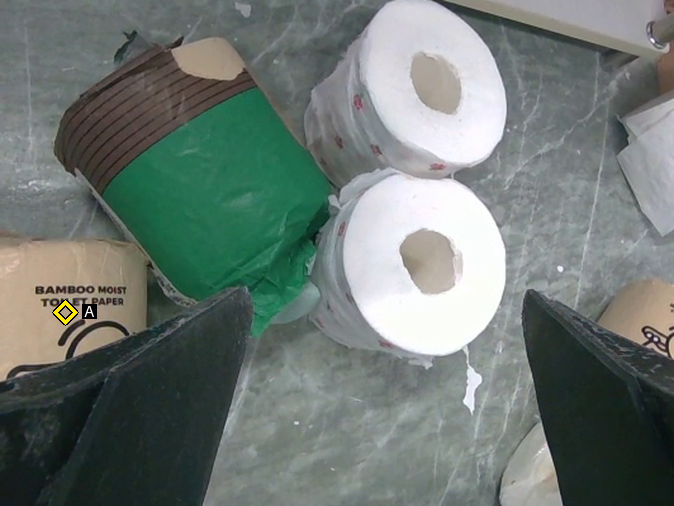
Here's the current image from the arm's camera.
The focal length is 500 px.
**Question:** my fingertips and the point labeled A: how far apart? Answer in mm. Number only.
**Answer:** 168

